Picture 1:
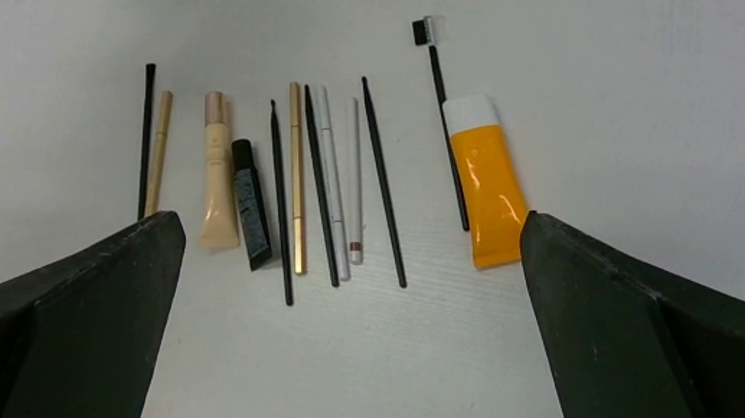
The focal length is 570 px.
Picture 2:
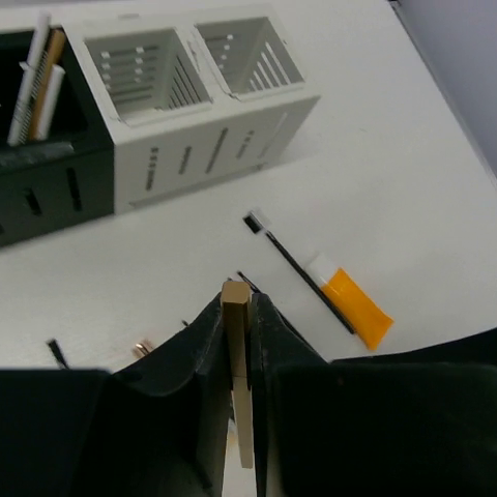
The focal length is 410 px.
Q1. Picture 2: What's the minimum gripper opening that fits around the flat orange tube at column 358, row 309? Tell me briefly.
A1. About 3.6 centimetres across.

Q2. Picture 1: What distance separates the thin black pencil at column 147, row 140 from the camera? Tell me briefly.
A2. 46.9 centimetres.

